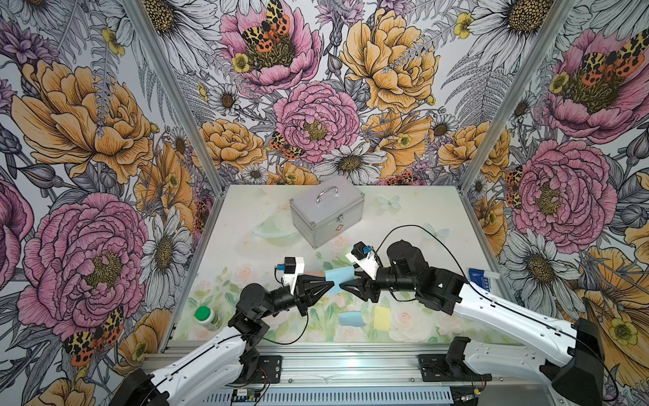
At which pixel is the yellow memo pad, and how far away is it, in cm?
(382, 320), 85.1 cm
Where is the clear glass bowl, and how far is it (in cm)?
(281, 230), 108.0 cm
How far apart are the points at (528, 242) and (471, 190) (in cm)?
40.8
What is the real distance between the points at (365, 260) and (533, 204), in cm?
65.9
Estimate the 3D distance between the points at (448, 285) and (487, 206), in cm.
74.1
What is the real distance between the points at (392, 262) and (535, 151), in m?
0.68
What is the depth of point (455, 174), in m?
1.23
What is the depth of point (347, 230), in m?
1.08
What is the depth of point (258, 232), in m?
1.08
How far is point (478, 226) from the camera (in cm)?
115.8
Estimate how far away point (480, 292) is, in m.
0.50
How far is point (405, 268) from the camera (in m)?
0.55
